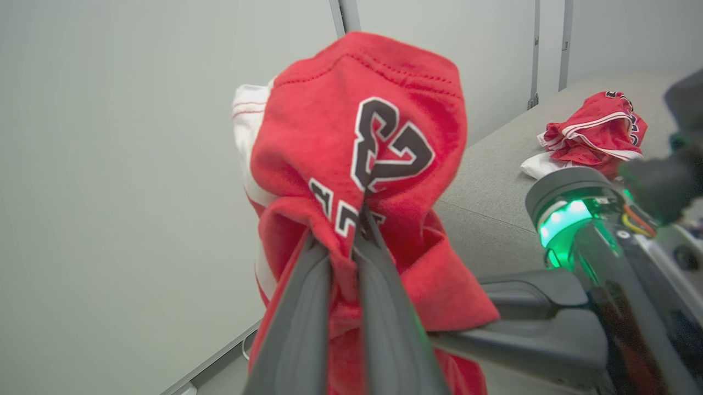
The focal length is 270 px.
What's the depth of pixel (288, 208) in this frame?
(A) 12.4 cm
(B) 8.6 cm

B

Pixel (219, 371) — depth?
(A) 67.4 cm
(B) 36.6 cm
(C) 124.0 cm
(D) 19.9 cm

A

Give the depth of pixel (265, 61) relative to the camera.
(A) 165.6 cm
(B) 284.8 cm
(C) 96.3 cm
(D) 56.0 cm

D

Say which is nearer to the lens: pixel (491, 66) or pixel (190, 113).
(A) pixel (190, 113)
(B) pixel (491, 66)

A

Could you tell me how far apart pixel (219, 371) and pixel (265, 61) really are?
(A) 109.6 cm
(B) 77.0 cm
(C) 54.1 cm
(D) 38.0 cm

B

